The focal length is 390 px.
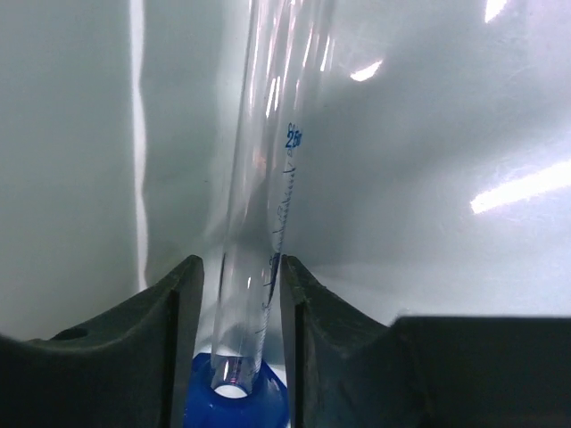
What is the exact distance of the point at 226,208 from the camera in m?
0.156

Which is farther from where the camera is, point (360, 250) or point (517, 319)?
point (360, 250)

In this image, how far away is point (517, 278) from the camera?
12.9cm

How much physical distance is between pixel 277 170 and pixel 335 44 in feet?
0.135

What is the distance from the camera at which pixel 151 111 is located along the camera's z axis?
5.74 inches

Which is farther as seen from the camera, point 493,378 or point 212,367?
point 212,367

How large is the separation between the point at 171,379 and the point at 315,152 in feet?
0.270

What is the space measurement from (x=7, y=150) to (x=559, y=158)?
0.190 metres

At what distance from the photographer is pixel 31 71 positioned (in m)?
0.135

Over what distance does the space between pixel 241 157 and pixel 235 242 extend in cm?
3.1

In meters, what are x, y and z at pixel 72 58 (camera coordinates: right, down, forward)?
(-0.077, -0.056, 0.134)

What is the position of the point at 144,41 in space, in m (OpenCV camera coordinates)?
(-0.050, -0.061, 0.134)

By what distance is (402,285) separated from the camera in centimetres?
14.2

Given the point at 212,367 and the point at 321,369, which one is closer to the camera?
the point at 321,369

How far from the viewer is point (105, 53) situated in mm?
136

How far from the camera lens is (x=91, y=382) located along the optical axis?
50 mm

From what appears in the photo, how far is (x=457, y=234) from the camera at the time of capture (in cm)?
12.8
